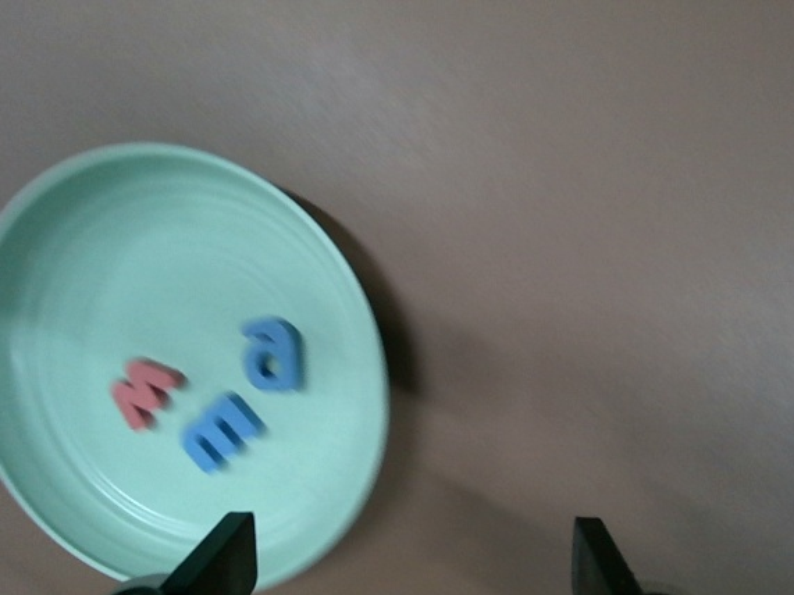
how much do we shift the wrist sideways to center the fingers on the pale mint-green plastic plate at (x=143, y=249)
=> 13.2 cm left
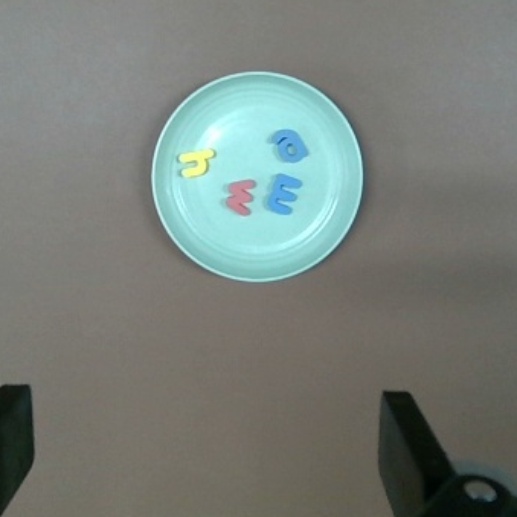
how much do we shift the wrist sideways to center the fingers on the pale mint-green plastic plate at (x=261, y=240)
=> 2.7 cm right
